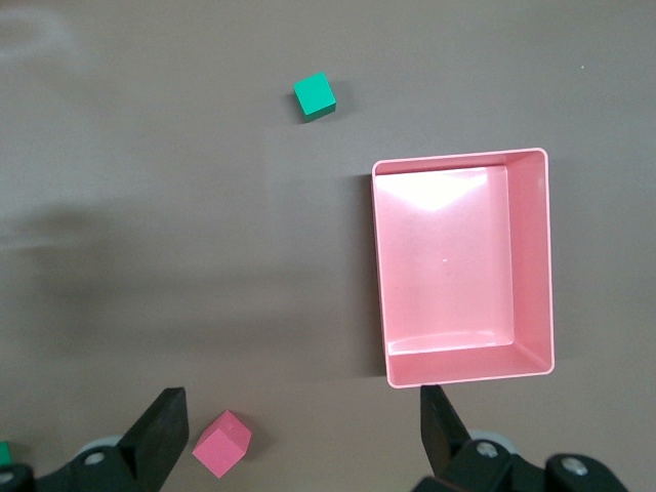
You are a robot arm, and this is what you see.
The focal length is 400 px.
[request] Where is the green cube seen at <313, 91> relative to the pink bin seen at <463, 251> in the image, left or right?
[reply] Left.
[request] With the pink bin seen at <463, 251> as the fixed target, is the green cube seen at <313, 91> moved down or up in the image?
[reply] Down.
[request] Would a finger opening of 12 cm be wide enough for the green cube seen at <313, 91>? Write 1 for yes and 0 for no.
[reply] 1
